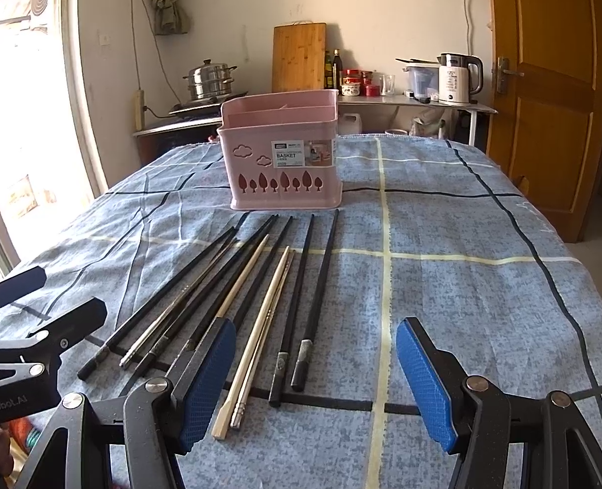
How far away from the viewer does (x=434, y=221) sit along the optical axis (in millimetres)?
321

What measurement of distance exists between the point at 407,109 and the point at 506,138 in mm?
587

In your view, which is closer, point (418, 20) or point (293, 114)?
point (293, 114)

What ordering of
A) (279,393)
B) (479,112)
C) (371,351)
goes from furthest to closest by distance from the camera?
(479,112), (371,351), (279,393)

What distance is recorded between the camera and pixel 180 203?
43.4 cm

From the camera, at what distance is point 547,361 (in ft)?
0.492

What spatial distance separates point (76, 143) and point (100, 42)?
0.545 meters

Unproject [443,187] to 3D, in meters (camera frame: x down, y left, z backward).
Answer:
(-0.083, -0.206, -0.405)

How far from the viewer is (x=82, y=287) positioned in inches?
10.90

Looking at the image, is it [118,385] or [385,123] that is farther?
[385,123]

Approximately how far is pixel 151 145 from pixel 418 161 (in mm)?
1614

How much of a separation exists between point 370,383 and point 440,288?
0.363ft

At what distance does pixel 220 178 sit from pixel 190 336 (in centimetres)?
33.9

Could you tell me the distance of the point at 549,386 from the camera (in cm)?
13.5

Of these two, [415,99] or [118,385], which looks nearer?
[118,385]

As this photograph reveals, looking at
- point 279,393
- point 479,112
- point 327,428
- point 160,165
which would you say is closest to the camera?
point 327,428

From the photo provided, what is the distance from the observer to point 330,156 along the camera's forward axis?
1.152 ft

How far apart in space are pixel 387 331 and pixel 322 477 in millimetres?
112

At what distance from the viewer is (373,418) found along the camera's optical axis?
0.494ft

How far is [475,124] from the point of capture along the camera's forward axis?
3.666ft

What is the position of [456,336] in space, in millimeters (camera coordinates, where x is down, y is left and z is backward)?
(65, -110, -190)

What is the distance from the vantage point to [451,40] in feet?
4.192

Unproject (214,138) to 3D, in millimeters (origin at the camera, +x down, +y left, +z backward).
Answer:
(-555, 458, -1508)
